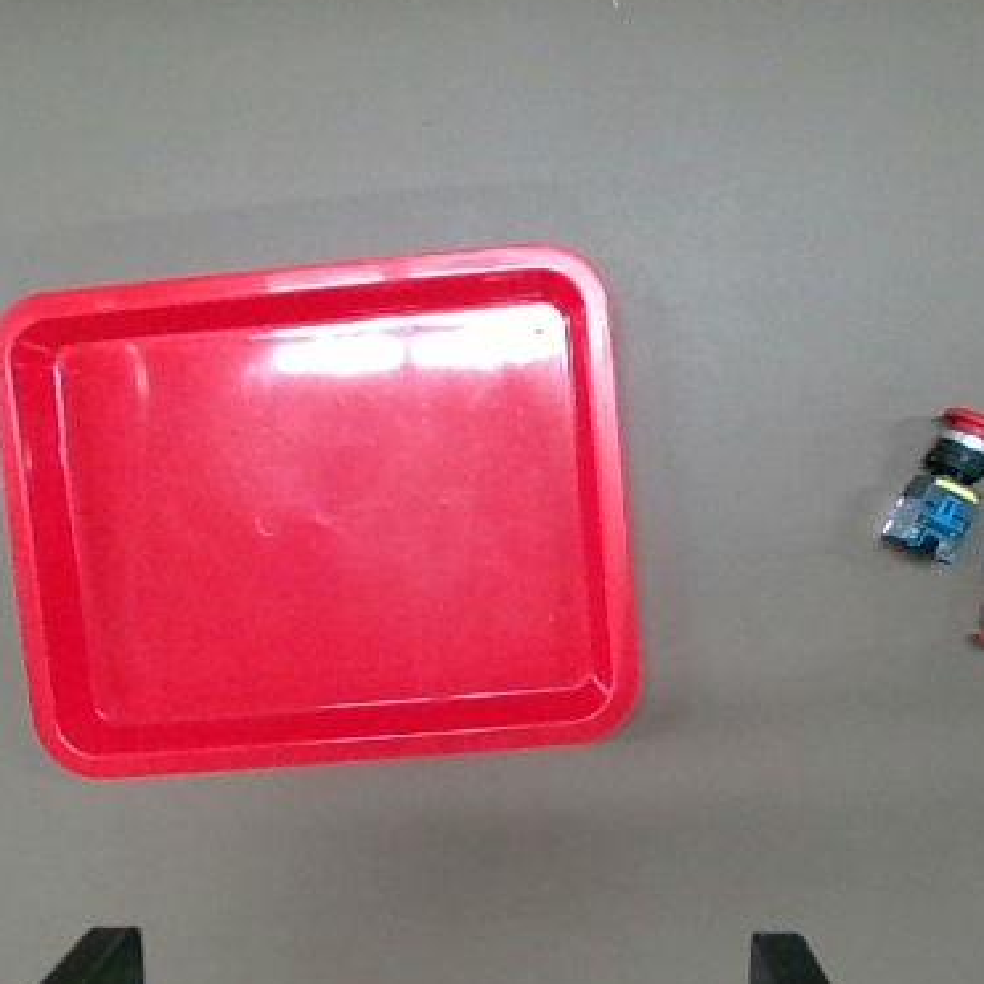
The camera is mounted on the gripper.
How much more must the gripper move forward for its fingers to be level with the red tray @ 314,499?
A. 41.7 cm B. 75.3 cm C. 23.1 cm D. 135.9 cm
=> A.
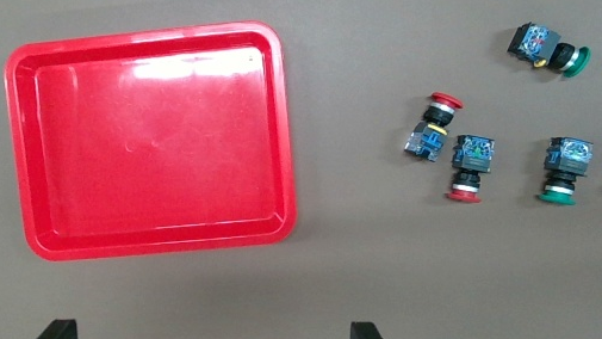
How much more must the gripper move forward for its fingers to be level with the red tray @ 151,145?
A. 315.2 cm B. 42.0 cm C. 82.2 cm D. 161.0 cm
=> B.
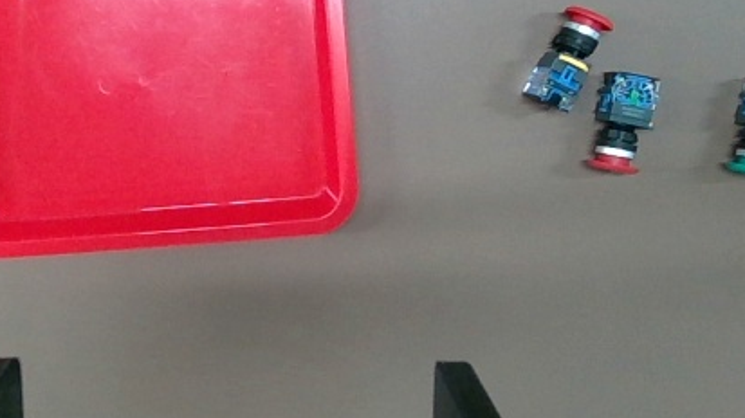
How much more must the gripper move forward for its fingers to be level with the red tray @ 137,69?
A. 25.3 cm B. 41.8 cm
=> B.
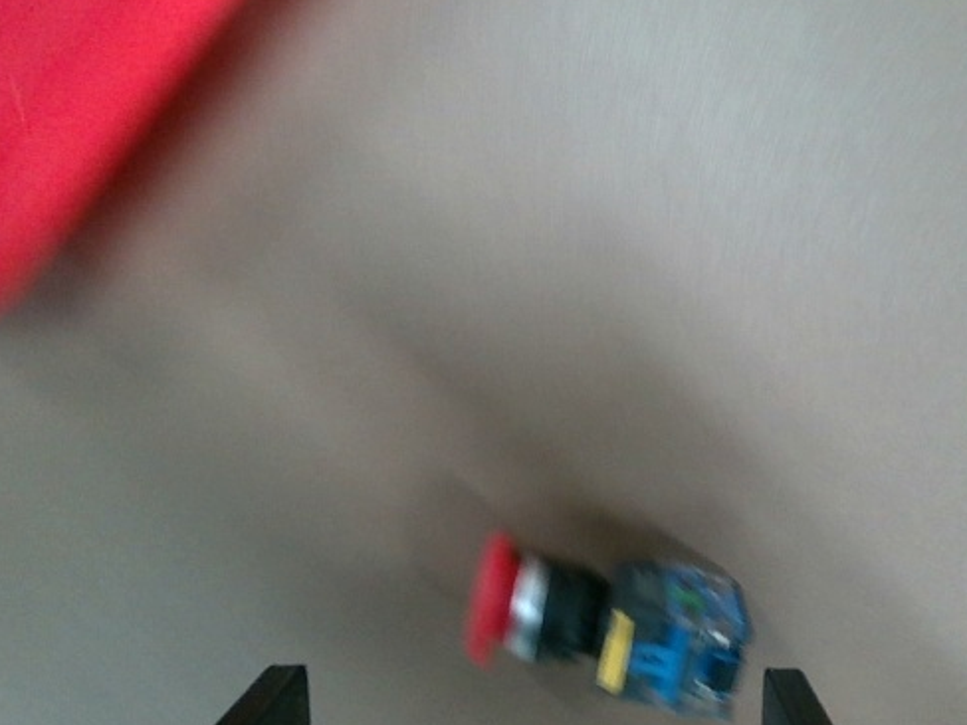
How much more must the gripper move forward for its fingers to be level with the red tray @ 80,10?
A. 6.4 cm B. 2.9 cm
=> A.
